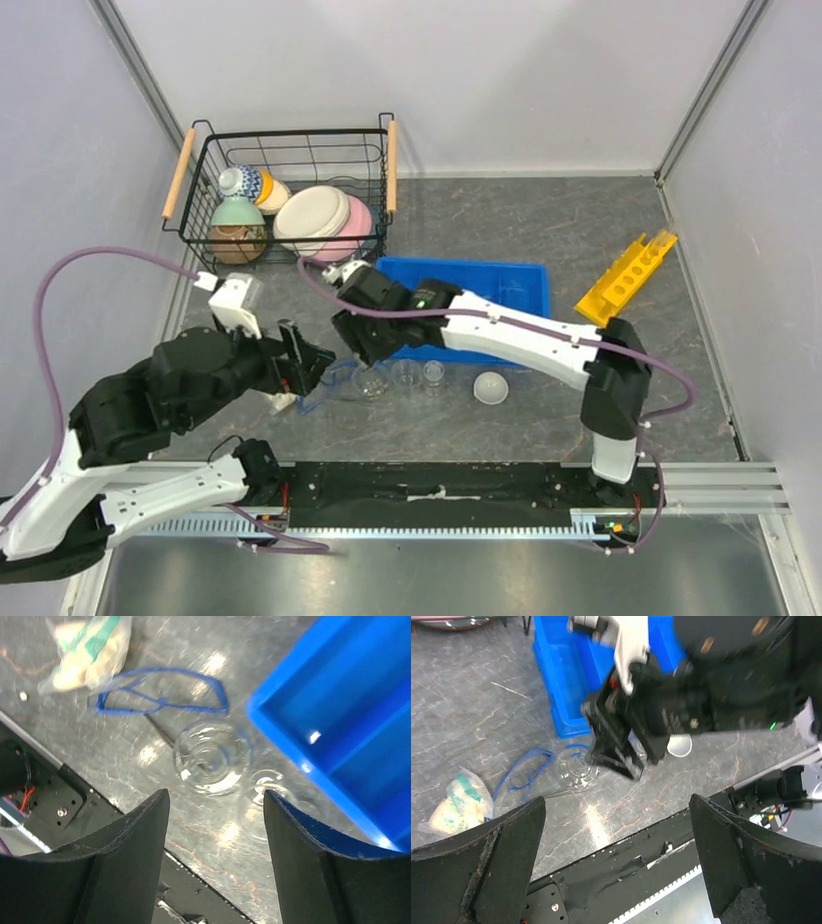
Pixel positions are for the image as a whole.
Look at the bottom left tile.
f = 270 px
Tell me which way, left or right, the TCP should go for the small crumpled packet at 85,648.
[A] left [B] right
A
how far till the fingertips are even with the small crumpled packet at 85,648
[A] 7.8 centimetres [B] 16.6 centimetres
B
